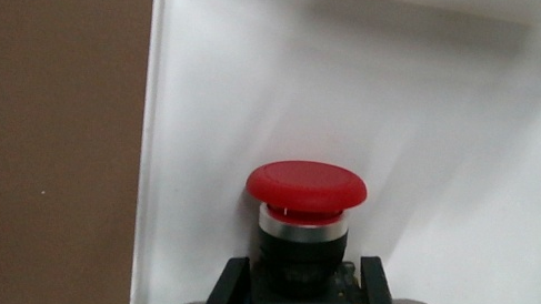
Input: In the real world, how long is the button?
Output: 3.8 cm
